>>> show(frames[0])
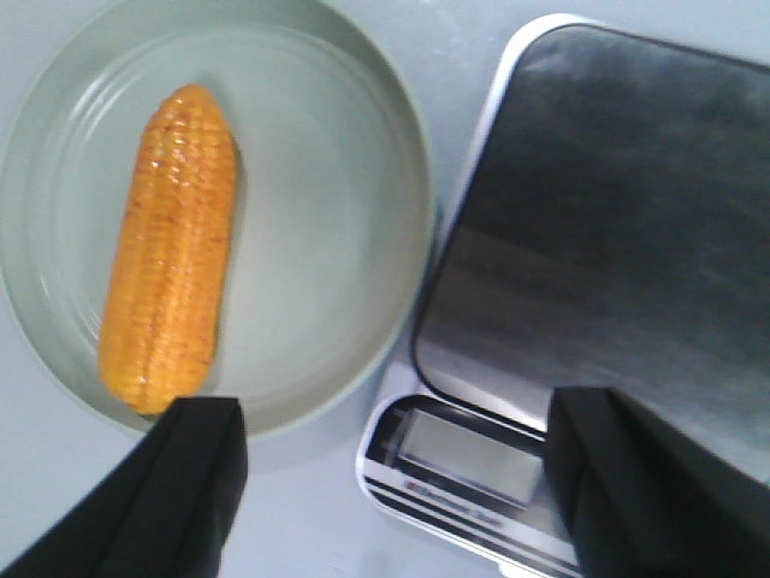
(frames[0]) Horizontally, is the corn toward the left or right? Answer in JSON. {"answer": "left"}
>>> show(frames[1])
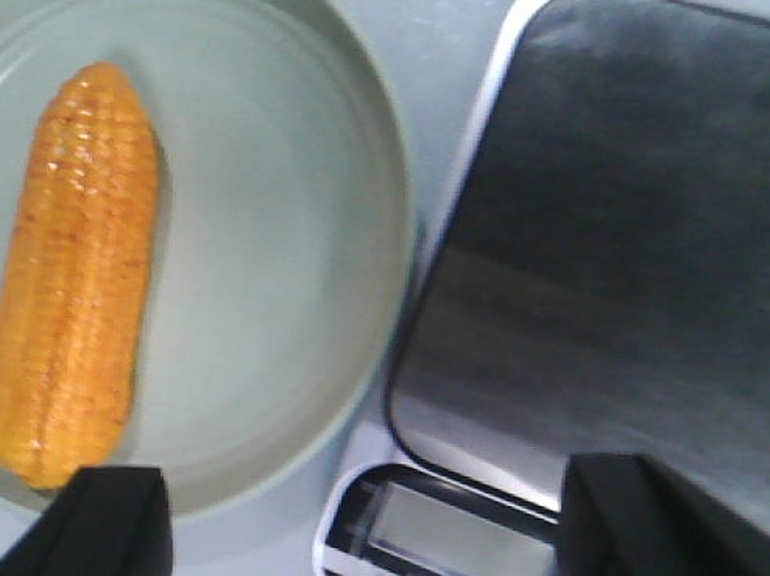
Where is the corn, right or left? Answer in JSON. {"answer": "left"}
